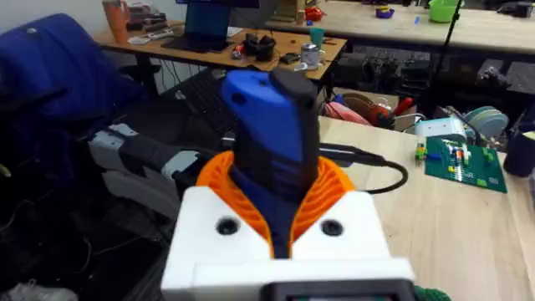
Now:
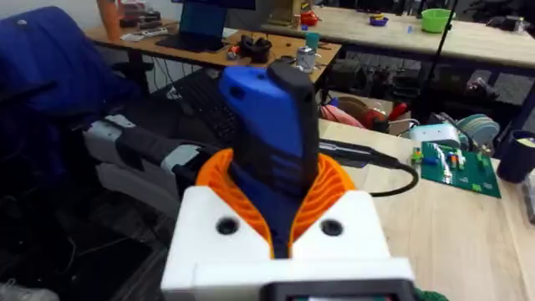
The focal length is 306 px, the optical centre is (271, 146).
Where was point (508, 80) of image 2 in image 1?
[522, 68]
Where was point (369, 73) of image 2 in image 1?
[377, 67]
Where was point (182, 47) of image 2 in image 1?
[188, 48]
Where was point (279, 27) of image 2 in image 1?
[284, 23]
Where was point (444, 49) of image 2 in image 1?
[452, 39]
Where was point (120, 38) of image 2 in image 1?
[127, 42]
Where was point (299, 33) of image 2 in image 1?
[304, 29]
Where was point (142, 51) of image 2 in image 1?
[149, 54]
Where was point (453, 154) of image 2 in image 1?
[458, 149]
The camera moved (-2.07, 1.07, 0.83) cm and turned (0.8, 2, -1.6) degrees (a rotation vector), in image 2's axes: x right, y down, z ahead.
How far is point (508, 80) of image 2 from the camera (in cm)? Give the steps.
In image 1: (522, 68)
Lens distortion: small
With the camera's turn undone = (522, 68) rotated by (-0.8, -2, 1.6) degrees = (506, 81)
Parallax in x = 506 - 508 = -2 px, too small to triangulate
Depth ≈ 351.3 cm
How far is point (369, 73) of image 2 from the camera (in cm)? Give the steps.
In image 1: (377, 67)
Lens distortion: small
With the camera's turn undone = (377, 67) rotated by (-0.8, -2, 1.6) degrees = (367, 75)
Parallax in x = 367 - 369 = -2 px, too small to triangulate
Depth ≈ 312.7 cm
